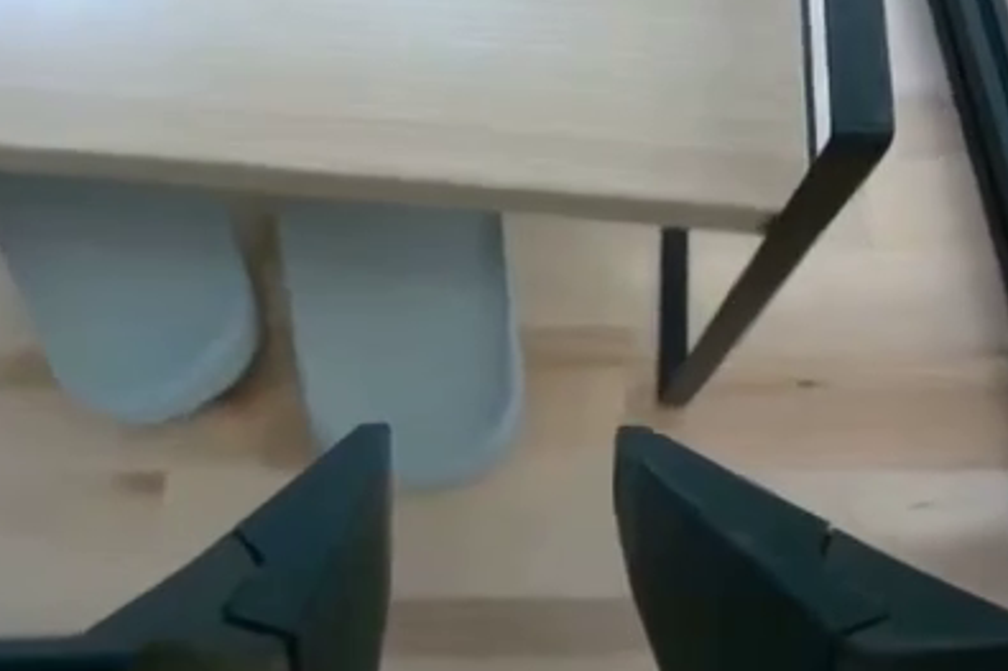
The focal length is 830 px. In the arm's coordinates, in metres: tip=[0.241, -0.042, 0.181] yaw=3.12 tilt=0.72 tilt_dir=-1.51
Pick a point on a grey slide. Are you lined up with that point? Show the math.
Grey slide: pixel (123, 256)
Where the gripper would land if lowered straight down: (515, 565)
Error right in the picture ≈ -0.145 m
Error up in the picture ≈ 0.110 m
Picture right, in the arm's axes = (cos(yaw), sin(yaw)) = (cos(3.12), sin(3.12)) = (-1.000, 0.022)
Picture up, in the arm's axes = (-sin(yaw), cos(yaw)) = (-0.022, -1.000)
Move = error right × picture right + error up × picture up = -0.145 × (-1.000, 0.022) + 0.110 × (-0.022, -1.000) = (0.143, -0.113) m
Target = tip + move = (0.241, -0.042) + (0.143, -0.113) = (0.384, -0.155) m
Distance to move = √(0.143² + (-0.113)²) = 0.182 m
Lined up (within 0.02 m)? 0.182 ≥ 0.02, so no
